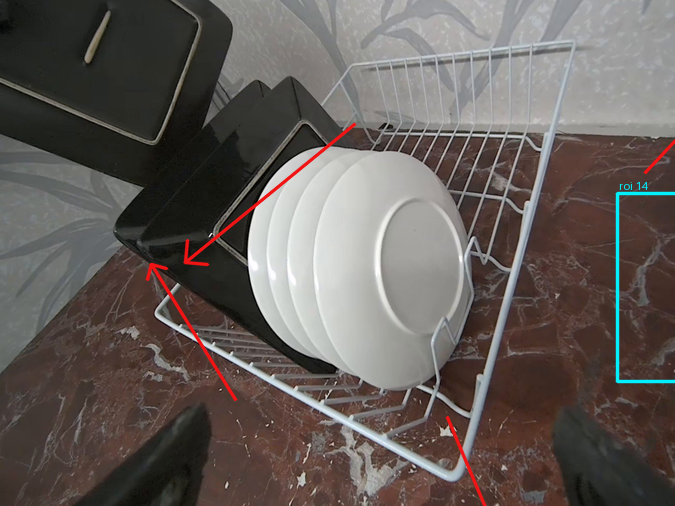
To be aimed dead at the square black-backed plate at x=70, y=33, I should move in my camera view up.
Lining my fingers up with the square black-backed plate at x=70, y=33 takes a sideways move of 24.8 cm left.
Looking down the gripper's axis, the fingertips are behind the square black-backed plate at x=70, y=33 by 26.4 cm.
